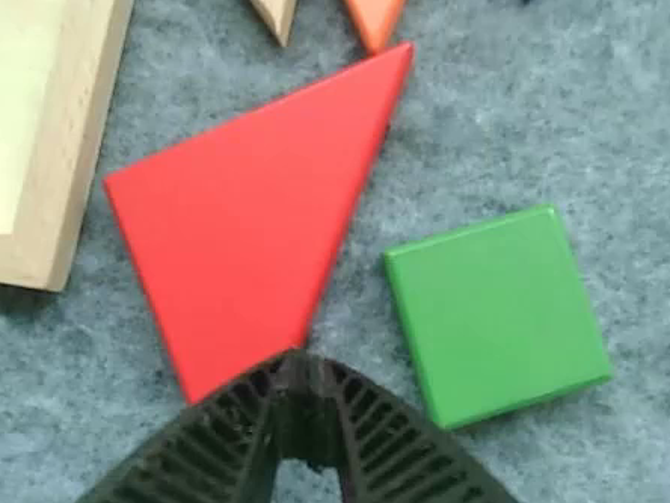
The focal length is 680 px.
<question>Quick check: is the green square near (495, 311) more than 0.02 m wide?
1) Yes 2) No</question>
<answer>1)</answer>
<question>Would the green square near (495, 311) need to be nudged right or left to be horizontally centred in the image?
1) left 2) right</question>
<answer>1)</answer>
